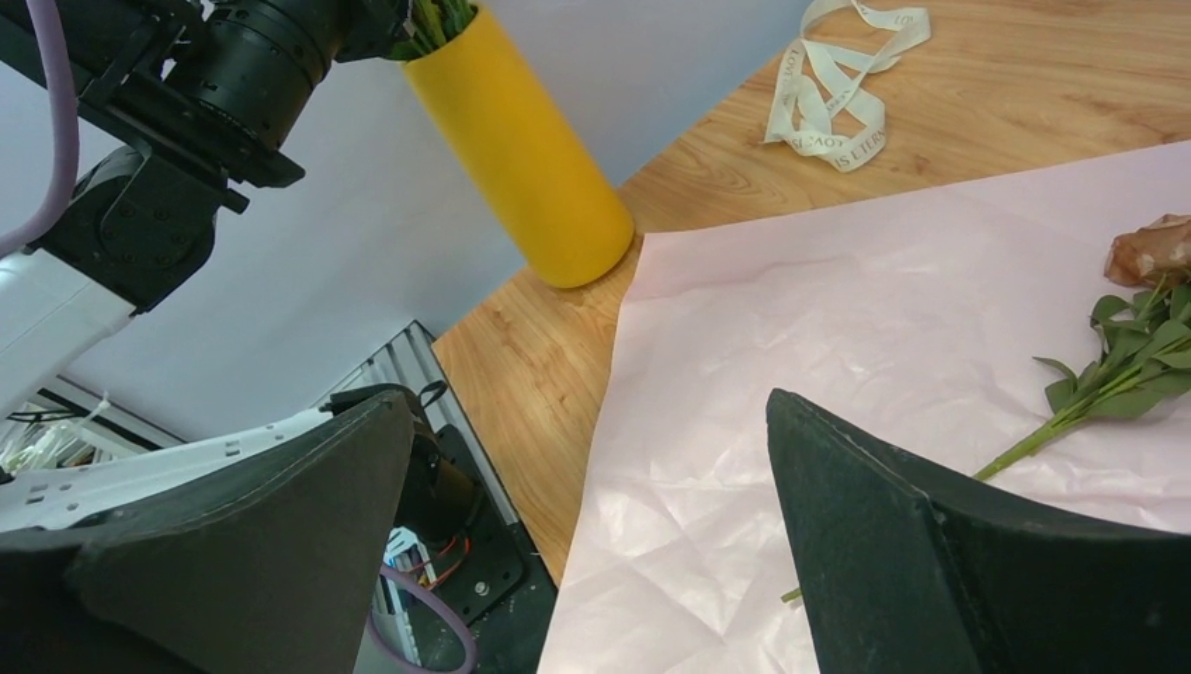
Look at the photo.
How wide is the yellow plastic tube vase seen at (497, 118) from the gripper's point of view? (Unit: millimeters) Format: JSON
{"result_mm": 102}
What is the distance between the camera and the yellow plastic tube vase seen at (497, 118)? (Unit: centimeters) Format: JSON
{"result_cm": 51.7}
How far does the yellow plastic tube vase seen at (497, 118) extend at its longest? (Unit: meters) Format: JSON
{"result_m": 0.260}
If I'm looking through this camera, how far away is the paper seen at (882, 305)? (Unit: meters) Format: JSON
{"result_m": 0.457}
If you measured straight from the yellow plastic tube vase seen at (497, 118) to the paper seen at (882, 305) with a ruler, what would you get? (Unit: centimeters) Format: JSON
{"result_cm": 34.9}
